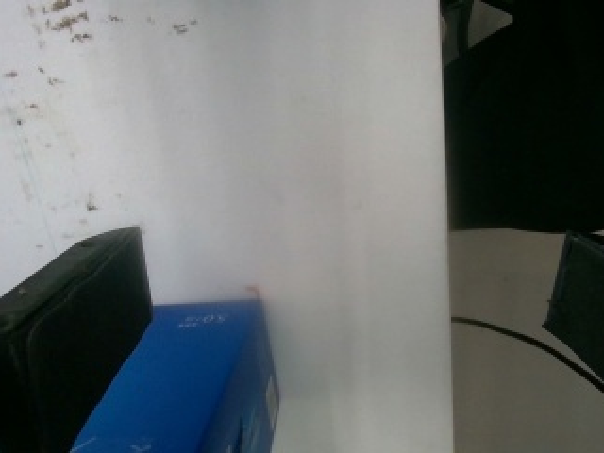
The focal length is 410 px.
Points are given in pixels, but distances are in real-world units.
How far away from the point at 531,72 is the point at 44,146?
41.7 centimetres

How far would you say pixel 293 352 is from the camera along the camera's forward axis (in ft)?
1.08

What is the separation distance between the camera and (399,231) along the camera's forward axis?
0.955ft

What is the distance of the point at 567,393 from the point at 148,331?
124.2 centimetres

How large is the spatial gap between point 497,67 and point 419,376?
303mm

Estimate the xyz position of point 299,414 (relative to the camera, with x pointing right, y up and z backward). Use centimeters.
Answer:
(-0.2, -15.9, -34.6)

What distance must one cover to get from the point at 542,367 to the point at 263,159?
44.93 inches

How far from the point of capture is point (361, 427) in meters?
0.34

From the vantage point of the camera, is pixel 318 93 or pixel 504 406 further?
pixel 504 406

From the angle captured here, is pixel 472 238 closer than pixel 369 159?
No

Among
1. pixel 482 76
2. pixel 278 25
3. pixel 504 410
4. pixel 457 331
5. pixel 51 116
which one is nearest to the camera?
pixel 278 25

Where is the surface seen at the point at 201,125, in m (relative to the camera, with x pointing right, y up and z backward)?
(-0.069, 0.069, -0.282)

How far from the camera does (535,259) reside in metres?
0.99

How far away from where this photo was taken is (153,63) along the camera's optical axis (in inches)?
10.74

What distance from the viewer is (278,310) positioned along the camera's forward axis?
1.046 feet

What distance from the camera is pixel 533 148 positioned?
383 millimetres

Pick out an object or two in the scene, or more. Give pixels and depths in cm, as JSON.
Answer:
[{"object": "blue box", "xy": [182, 378], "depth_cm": 23.5}]

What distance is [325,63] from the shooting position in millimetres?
263
